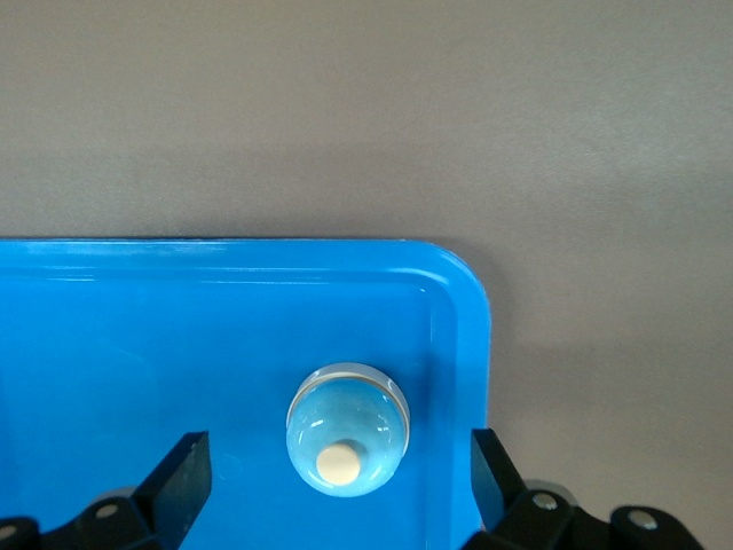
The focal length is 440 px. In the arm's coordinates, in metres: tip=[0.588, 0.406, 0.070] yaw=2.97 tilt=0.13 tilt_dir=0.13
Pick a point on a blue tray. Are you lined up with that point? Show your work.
Blue tray: at (172, 344)
Spot straight below the gripper: (358, 385)
Error right in the image ≈ -0.105 m
Error up in the image ≈ 0.011 m
Image right, in the arm's axes = (cos(yaw), sin(yaw)) = (cos(2.97), sin(2.97)) = (-0.985, 0.171)
Image up, in the arm's axes = (-sin(yaw), cos(yaw)) = (-0.171, -0.985)
Move = error right · image right + error up · image up = -0.105 · (-0.985, 0.171) + 0.011 · (-0.171, -0.985) = (0.102, -0.029) m
New position = tip + move = (0.588, 0.406) + (0.102, -0.029) = (0.690, 0.377) m
Distance to move = √(0.102² + (-0.029)²) = 0.106 m
Lined up (within 0.02 m)? 0.106 ≥ 0.02, so no
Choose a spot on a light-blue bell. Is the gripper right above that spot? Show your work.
Light-blue bell: at (347, 430)
Spot straight below the gripper: (358, 385)
Error right in the image ≈ -0.003 m
Error up in the image ≈ -0.016 m
Image right, in the arm's axes = (cos(yaw), sin(yaw)) = (cos(2.97), sin(2.97)) = (-0.985, 0.171)
Image up, in the arm's axes = (-sin(yaw), cos(yaw)) = (-0.171, -0.985)
Move = error right · image right + error up · image up = -0.003 · (-0.985, 0.171) + (-0.016) · (-0.171, -0.985) = (0.006, 0.015) m
New position = tip + move = (0.588, 0.406) + (0.006, 0.015) = (0.594, 0.421) m
Distance to move = √(0.006² + 0.015²) = 0.016 m
Lined up (within 0.02 m)? 0.016 < 0.02, so yes
